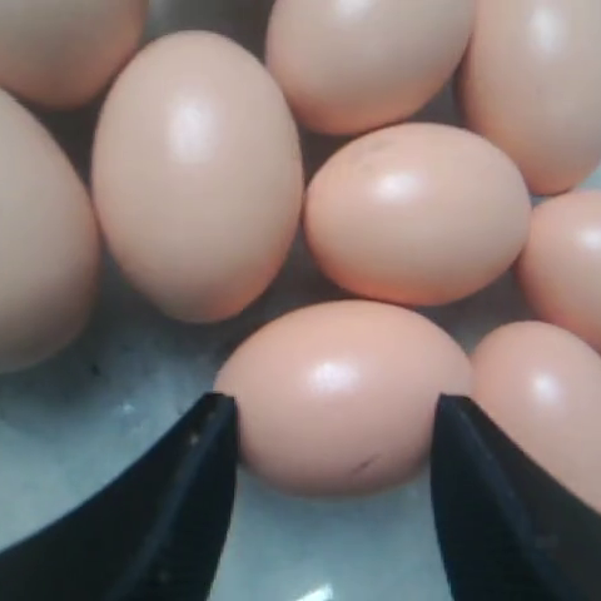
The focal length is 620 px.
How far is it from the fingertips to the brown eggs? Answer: Roughly 13 millimeters.
